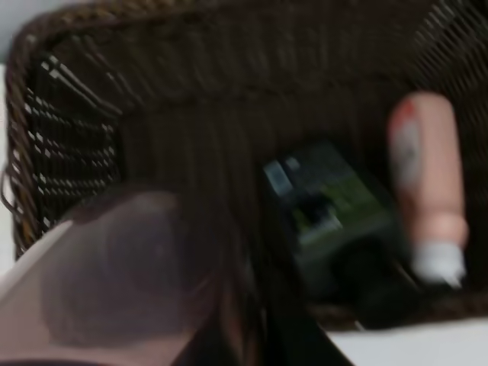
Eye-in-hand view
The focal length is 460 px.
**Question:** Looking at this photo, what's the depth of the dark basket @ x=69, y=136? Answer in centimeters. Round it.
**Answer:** 33 cm

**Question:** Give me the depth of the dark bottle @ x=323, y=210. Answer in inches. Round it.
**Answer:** 11 in

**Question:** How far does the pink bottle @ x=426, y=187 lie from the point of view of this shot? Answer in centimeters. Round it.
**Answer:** 26 cm

